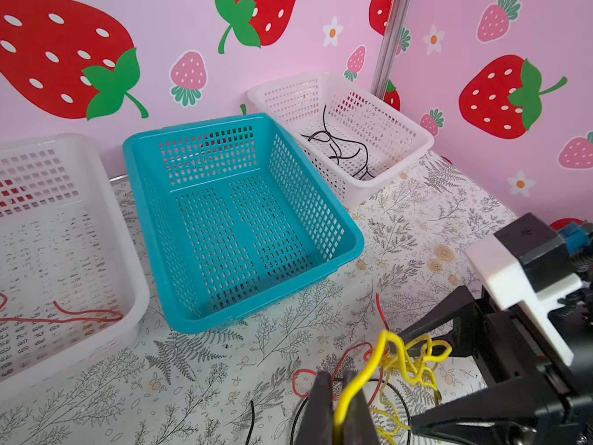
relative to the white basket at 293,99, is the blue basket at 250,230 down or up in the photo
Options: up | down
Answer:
down
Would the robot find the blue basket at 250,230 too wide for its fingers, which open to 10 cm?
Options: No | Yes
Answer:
Yes
